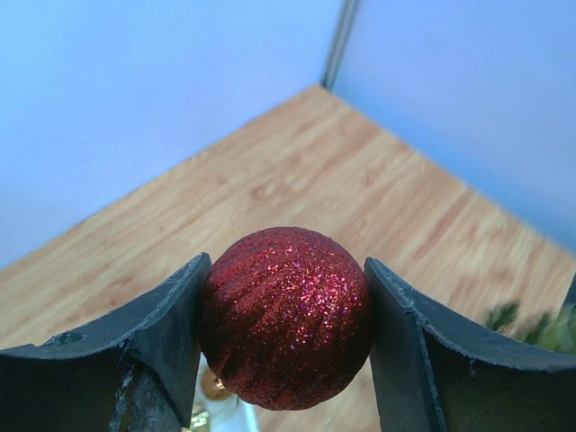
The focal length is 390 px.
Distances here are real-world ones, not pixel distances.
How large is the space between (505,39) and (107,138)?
70.2 centimetres

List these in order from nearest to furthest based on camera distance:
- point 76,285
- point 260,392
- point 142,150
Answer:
point 260,392 < point 76,285 < point 142,150

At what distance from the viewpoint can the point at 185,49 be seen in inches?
23.19

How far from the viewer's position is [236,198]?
0.725 meters

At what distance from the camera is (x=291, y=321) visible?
0.104 meters

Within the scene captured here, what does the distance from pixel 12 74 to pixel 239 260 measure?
45.1 centimetres

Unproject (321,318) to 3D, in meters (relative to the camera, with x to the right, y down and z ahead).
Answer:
(0.009, 0.028, 0.106)

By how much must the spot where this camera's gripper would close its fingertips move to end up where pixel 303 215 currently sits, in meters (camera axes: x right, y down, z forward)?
(0.030, -0.020, 0.579)

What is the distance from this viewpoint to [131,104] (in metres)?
0.576

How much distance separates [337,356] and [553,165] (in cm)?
83.9

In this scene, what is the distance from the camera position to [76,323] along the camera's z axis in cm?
54.6

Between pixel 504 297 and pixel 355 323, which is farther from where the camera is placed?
pixel 504 297

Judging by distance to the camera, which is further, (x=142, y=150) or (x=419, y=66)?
(x=419, y=66)

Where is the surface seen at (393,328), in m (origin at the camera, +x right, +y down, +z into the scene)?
(0.028, 0.030, 0.101)

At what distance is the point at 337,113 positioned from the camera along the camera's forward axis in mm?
922

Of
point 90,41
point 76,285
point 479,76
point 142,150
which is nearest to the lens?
point 90,41

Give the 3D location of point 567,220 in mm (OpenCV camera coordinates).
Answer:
(583, 10, 800)

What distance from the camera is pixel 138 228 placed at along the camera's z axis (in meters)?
0.653

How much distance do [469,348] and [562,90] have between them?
2.626 feet

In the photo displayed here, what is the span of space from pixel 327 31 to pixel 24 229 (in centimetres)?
71.3

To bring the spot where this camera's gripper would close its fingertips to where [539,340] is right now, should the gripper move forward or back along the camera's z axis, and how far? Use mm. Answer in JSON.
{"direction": "forward", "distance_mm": 132}

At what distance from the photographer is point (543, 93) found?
70.2 centimetres

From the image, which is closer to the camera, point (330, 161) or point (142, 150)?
point (142, 150)

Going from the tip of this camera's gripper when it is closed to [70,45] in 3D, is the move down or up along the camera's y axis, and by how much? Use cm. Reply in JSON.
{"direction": "up", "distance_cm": 21.8}

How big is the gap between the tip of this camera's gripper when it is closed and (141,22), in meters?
0.484

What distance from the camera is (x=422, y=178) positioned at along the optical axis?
0.843 meters

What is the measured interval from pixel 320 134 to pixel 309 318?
2.604 feet
